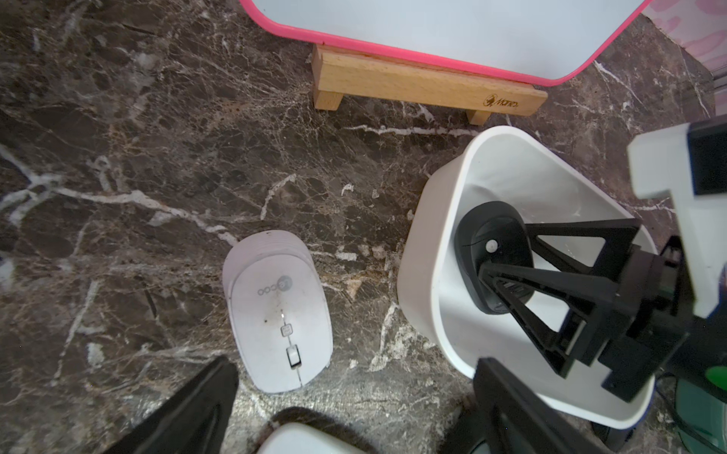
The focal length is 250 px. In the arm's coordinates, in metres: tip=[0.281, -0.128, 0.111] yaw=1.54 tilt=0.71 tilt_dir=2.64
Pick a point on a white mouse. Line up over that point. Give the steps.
White mouse: at (278, 314)
Where the gripper would land: (313, 328)
Offset right in the image ≈ -0.022 m
Offset up in the image ≈ 0.010 m
Image right, in the arm's axes = (cos(yaw), sin(yaw)) = (cos(1.54), sin(1.54)) = (0.031, 1.000)
Image up, in the arm's axes = (-sin(yaw), cos(yaw)) = (-1.000, 0.031)
Move = offset right * image right + offset up * image up = -0.022 * (0.031, 1.000) + 0.010 * (-1.000, 0.031) = (-0.011, -0.022) m
New position = tip + move = (0.281, -0.128) + (-0.011, -0.022) = (0.270, -0.150) m
Distance to move = sqrt((-0.011)^2 + (-0.022)^2) = 0.025 m
Already lined up (within 0.02 m)? 0.025 >= 0.02, so no
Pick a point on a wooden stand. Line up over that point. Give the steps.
Wooden stand: at (424, 85)
Where the gripper would land: (313, 328)
Offset right in the image ≈ 0.063 m
Offset up in the image ≈ 0.149 m
Image right, in the arm's axes = (cos(yaw), sin(yaw)) = (cos(1.54), sin(1.54)) = (0.031, 1.000)
Image up, in the arm's axes = (-sin(yaw), cos(yaw)) = (-1.000, 0.031)
Move = offset right * image right + offset up * image up = 0.063 * (0.031, 1.000) + 0.149 * (-1.000, 0.031) = (-0.147, 0.068) m
New position = tip + move = (0.281, -0.128) + (-0.147, 0.068) = (0.134, -0.060) m
Distance to move = sqrt((-0.147)^2 + 0.068^2) = 0.162 m
Already lined up (within 0.02 m)? 0.162 >= 0.02, so no
